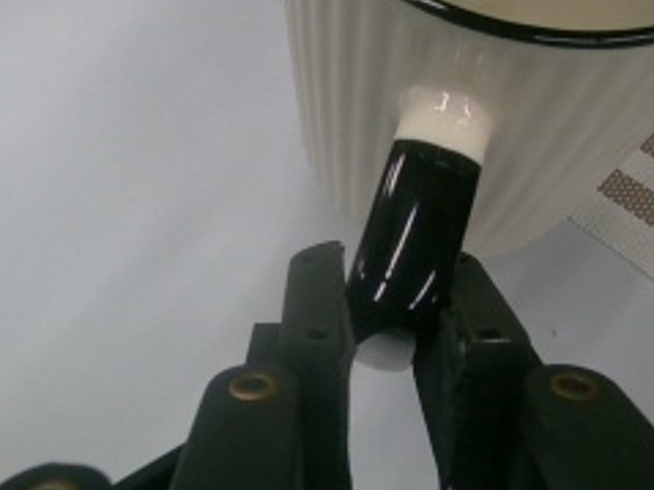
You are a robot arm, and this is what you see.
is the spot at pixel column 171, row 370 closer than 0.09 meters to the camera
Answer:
no
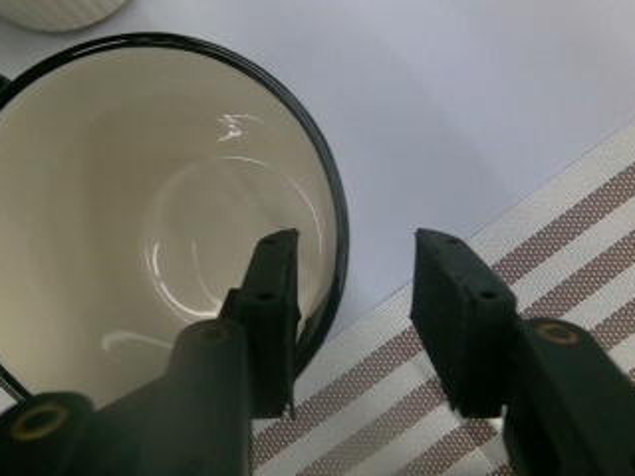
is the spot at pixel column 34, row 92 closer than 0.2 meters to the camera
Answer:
yes
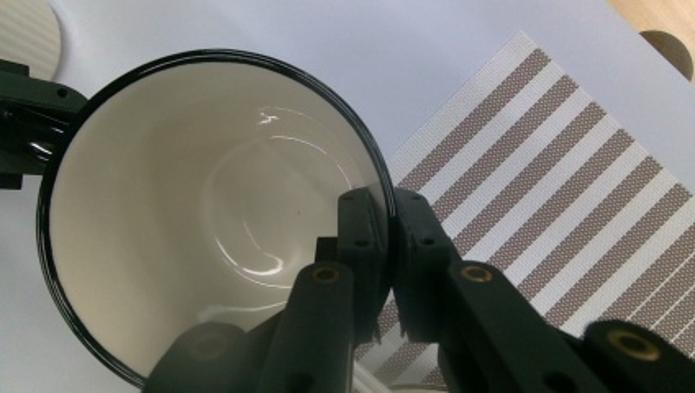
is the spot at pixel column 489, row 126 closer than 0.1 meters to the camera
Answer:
no
